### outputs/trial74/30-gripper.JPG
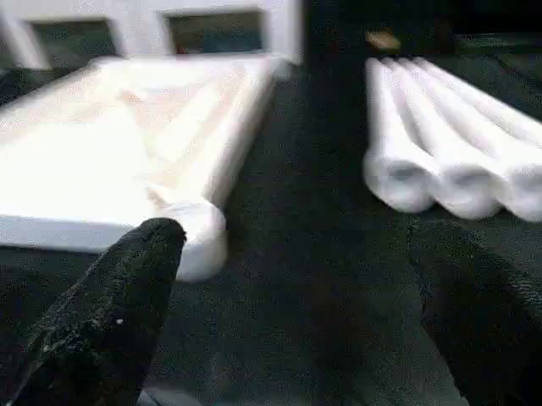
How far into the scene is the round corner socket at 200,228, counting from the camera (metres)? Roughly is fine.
0.26 m

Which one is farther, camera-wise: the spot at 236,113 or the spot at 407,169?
the spot at 236,113

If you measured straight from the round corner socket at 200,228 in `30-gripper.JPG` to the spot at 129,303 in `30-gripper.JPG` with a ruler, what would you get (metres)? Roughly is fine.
0.20 m

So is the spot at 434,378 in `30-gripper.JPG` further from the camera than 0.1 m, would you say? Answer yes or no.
yes

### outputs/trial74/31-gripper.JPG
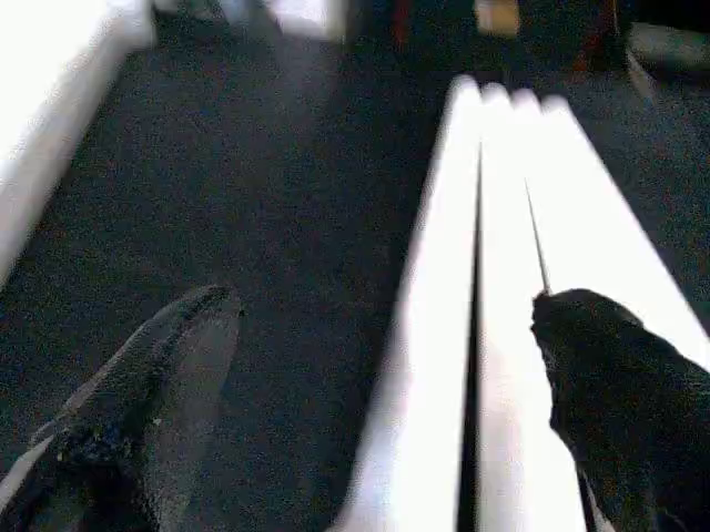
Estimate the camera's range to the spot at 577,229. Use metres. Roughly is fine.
0.31 m

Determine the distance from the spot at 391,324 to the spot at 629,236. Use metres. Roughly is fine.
0.18 m

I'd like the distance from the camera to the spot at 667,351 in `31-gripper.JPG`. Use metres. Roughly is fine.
0.07 m

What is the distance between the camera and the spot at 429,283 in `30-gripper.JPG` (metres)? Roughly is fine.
0.09 m

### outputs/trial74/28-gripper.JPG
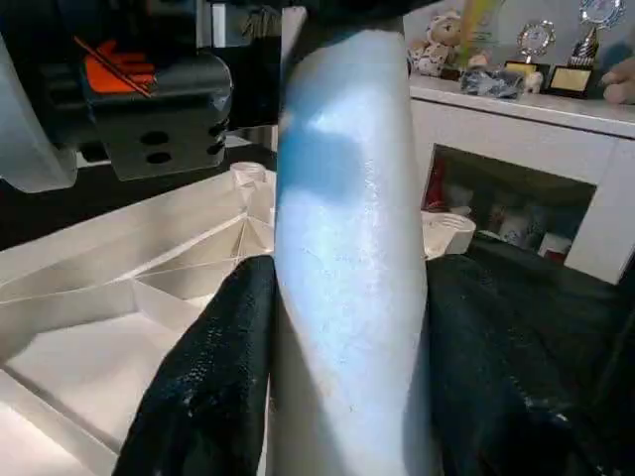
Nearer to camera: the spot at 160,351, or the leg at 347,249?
the leg at 347,249

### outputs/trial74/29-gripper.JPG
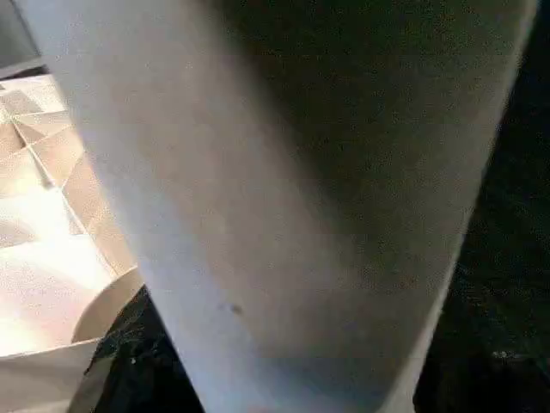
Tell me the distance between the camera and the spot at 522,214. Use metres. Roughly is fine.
0.24 m

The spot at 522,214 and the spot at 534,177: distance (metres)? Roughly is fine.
0.05 m

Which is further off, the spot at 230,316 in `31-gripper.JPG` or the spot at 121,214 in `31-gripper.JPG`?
the spot at 121,214 in `31-gripper.JPG`

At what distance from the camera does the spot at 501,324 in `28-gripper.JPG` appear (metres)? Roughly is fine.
0.07 m

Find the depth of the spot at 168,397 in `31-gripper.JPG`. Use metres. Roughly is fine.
0.07 m

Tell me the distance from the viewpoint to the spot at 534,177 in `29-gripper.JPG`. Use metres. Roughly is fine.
0.27 m

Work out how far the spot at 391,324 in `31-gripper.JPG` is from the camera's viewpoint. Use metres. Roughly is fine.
0.29 m

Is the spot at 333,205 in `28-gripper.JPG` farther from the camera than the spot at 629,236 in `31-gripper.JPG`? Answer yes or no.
no

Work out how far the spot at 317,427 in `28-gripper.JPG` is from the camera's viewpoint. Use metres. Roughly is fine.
0.08 m

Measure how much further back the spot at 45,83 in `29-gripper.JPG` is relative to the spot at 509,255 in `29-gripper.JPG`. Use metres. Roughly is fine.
0.26 m

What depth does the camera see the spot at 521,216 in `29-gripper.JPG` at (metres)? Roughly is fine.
0.24 m

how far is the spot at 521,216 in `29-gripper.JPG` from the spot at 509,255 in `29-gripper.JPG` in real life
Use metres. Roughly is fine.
0.04 m

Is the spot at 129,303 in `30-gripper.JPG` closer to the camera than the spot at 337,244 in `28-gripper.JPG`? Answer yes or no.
yes

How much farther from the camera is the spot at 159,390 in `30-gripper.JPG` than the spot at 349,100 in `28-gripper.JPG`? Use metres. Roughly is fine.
0.09 m

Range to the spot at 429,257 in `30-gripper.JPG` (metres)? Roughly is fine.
0.09 m

